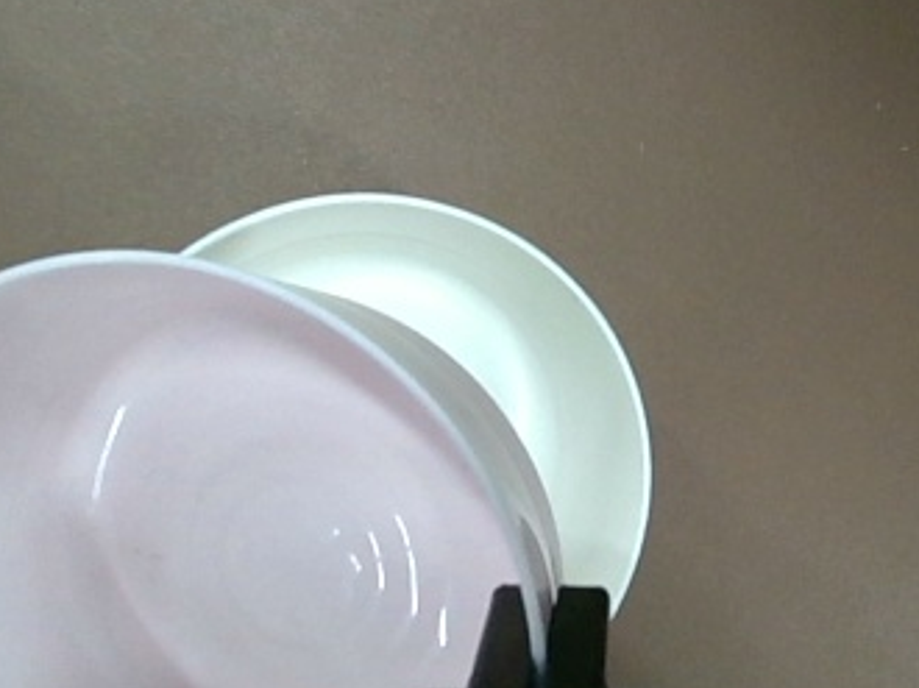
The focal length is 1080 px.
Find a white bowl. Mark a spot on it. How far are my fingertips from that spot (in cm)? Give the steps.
Where the fingertips would meet: pixel (548, 651), depth ≈ 16.4 cm
White bowl: pixel (430, 266), depth ≈ 26.6 cm
Ahead = object depth - fingertip depth = 26.6 - 16.4 = 10.2 cm
Right of the fingertips ≈ -3.5 cm
Down from the fingertips ≈ -5.7 cm
Distance = √(ahead² + right² + down²) = √(10.2² + (-3.5)² + (-5.7)²) = 12.2 cm
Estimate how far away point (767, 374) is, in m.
0.291
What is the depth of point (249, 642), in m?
0.205
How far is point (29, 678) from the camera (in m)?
0.183
